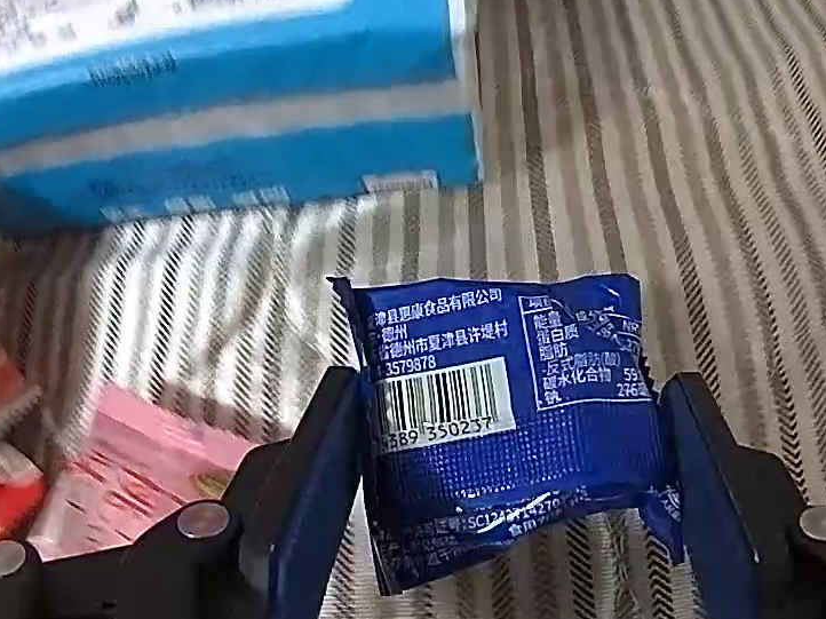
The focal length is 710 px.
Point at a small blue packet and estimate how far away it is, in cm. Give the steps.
Location: (501, 425)
Endpoints: (368, 435), (653, 403)
Apparent size = √((653 − 368)² + (435 − 403)²) = 287 px
Real size ≈ 4.4 cm
Depth = focal length × real size / apparent size = 710 × 4.4 / 287 = 10.9 cm
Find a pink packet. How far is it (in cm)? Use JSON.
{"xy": [135, 458], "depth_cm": 12.6}
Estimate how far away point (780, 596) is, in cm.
6.4
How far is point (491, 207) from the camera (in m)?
0.175
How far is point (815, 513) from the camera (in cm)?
7.3
